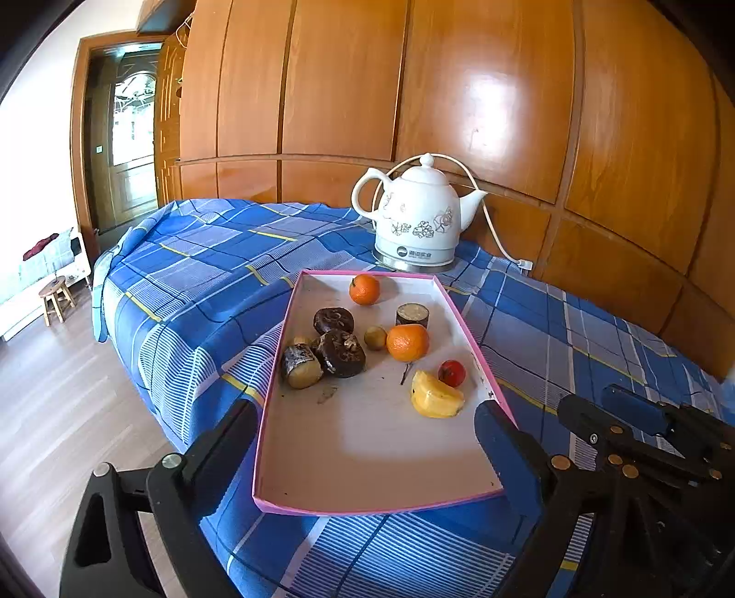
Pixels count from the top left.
Sorting items by how far they are from the camera, closest first, does the white kettle come after the yellow fruit at (x=432, y=397)? yes
Suppose a leash fixed at the camera lets a toy go as far as the orange at (x=407, y=341) at most. Could the toy get to the white kettle? no
Which of the white kettle or the yellow fruit at (x=432, y=397) sits with a smaller gap to the image's upper border? the white kettle
